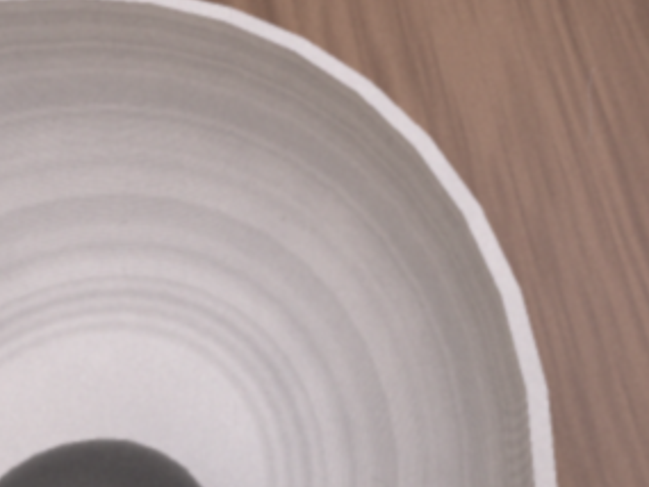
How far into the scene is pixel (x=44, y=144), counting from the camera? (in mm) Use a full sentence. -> The camera is separated from pixel (x=44, y=144) by 187 millimetres.
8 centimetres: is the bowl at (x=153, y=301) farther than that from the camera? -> yes
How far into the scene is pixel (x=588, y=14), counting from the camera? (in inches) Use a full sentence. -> The camera sees pixel (x=588, y=14) at a depth of 8.1 inches.
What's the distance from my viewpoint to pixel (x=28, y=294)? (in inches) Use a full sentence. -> From the lens, pixel (x=28, y=294) is about 7.7 inches away.
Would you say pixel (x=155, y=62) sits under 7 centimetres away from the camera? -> no
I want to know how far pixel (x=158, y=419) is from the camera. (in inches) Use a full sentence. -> In camera coordinates, pixel (x=158, y=419) has a depth of 7.2 inches.
